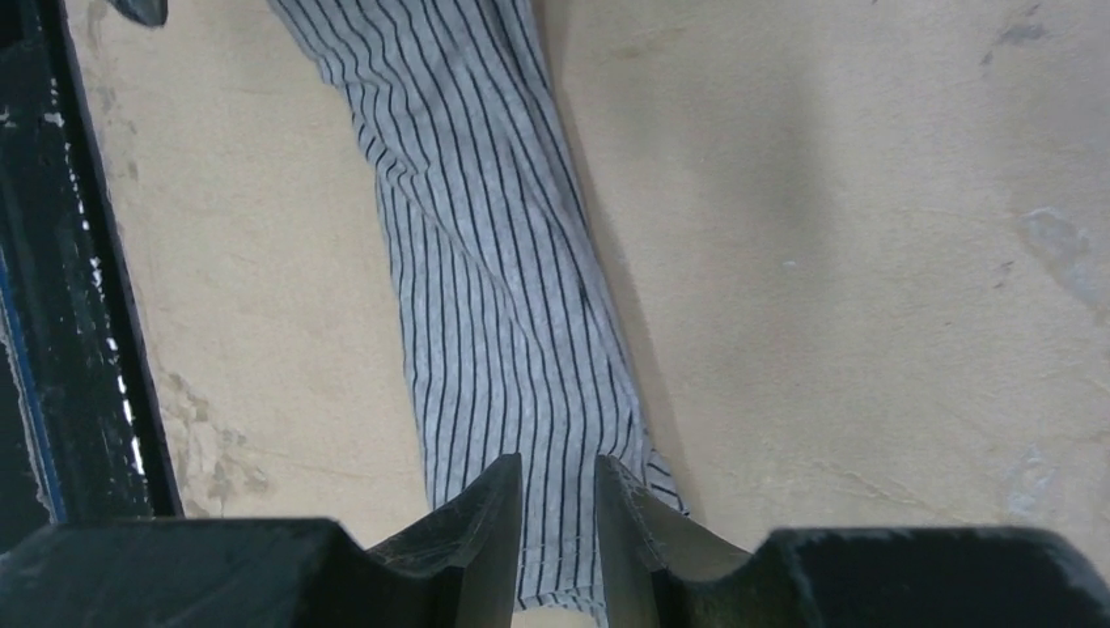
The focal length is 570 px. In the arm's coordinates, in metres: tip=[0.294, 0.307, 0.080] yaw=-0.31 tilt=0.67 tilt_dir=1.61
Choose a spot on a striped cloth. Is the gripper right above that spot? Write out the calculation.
Striped cloth: at (519, 369)
Where the gripper would land: (599, 404)
Gap right in the picture ≈ -0.029 m
Gap up in the picture ≈ 0.012 m
Picture right, in the arm's axes = (cos(yaw), sin(yaw)) = (cos(-0.31), sin(-0.31)) = (0.952, -0.305)
Picture up, in the arm's axes = (-sin(yaw), cos(yaw)) = (0.305, 0.952)
Move = gap right × picture right + gap up × picture up = -0.029 × (0.952, -0.305) + 0.012 × (0.305, 0.952) = (-0.024, 0.020) m
Goal = tip + move = (0.294, 0.307) + (-0.024, 0.020) = (0.270, 0.327) m
Distance to move = √((-0.024)² + 0.020²) = 0.031 m
Lined up (within 0.02 m)? 0.031 ≥ 0.02, so no
